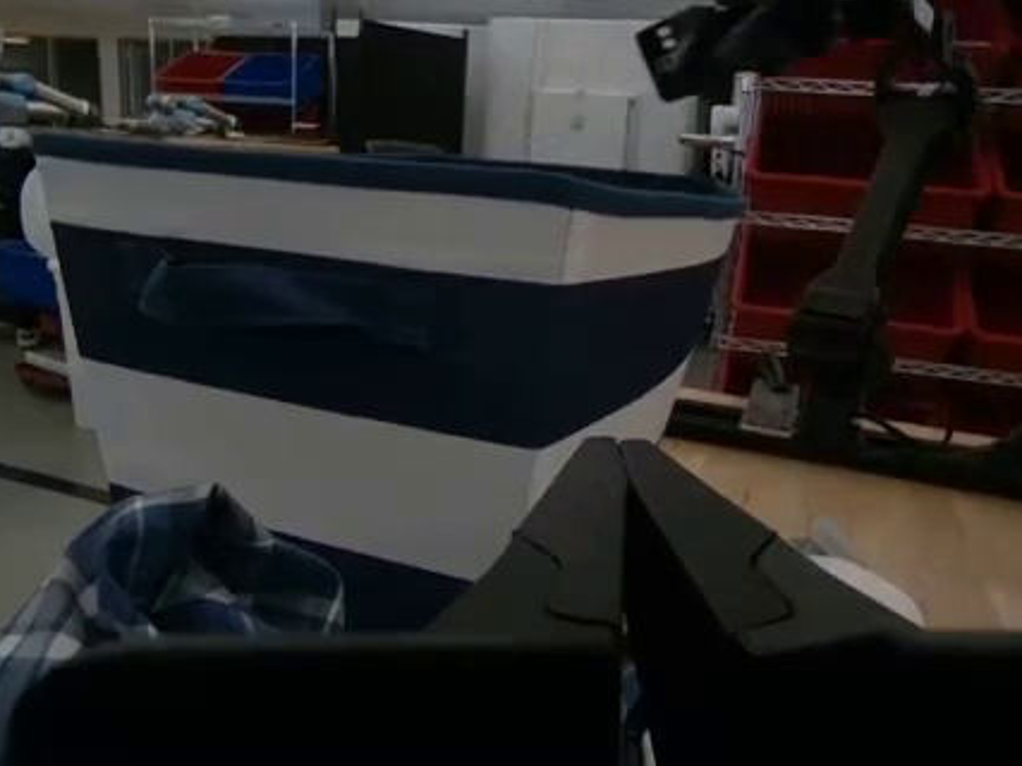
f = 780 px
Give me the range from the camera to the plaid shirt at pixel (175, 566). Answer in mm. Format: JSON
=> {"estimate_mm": 190}
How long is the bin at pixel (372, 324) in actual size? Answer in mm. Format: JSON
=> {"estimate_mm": 285}
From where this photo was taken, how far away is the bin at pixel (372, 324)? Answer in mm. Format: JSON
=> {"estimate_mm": 291}
